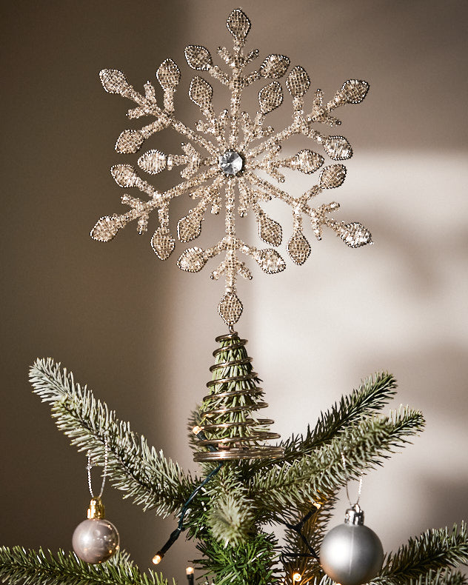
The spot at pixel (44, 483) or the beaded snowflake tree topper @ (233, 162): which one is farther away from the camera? the spot at pixel (44, 483)
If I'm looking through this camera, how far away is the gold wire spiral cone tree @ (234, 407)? approx. 70.7 centimetres
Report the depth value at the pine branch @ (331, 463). approx. 69.8 centimetres
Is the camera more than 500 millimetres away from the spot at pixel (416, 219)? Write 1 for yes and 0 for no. 1
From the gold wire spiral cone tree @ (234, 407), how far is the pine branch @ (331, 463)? approx. 8.3 centimetres
